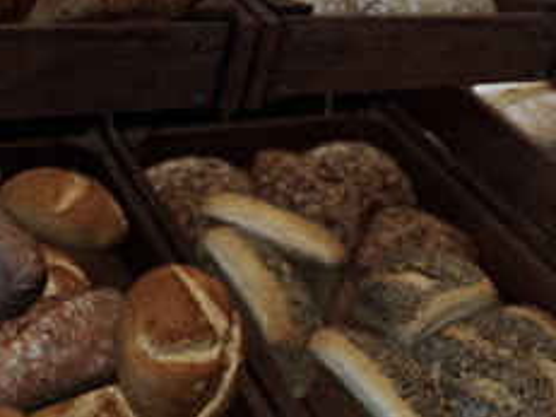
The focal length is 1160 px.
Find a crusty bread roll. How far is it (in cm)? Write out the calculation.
Location: (268, 297)
Opposite edges: (225, 227), (309, 379)
Apparent size = √((309 − 225)² + (379 − 227)²) = 174 px
Physical size ≈ 10.8 cm
Distance from the camera = focal length × physical size ÷ apparent size = 1160 × 10.8 ÷ 174 = 72.0 cm
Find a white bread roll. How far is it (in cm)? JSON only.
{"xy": [395, 401], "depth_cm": 65.9}
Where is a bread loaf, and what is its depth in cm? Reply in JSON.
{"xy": [39, 355], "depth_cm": 62.3}
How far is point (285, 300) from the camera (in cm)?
71.6
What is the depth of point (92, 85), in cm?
64.9
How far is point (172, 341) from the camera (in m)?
0.61
